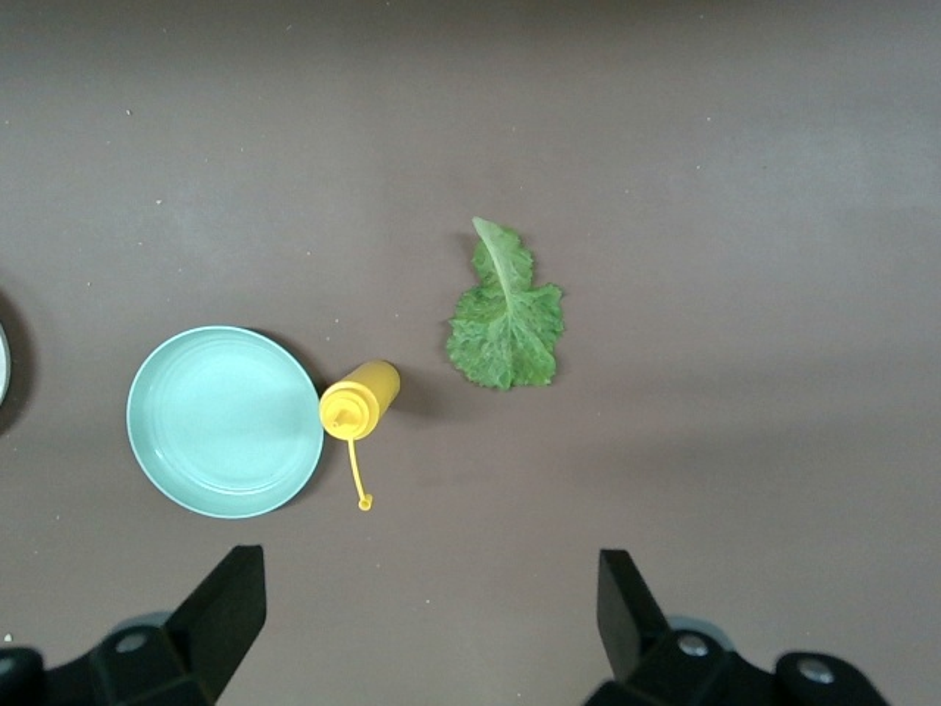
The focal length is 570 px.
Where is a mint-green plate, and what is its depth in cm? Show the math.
Pixel: (224, 418)
Endpoints: (224, 327), (224, 516)
Size in pixels = 516 - 327 = 189 px
Real size: about 19.6 cm
Distance = focal length * real size / size in pixels = 570 * 19.6 / 189 = 59.1 cm
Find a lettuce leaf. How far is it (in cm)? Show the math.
Pixel: (507, 324)
Endpoints: (494, 386), (522, 245)
Size in pixels = sqrt((522 - 494)^2 + (386 - 245)^2) = 144 px
Real size: about 14.2 cm
Distance = focal length * real size / size in pixels = 570 * 14.2 / 144 = 56.2 cm
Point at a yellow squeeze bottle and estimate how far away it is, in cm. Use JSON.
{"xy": [355, 403], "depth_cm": 42.9}
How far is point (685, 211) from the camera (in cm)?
55.8
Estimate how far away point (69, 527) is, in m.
0.61
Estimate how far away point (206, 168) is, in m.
0.56
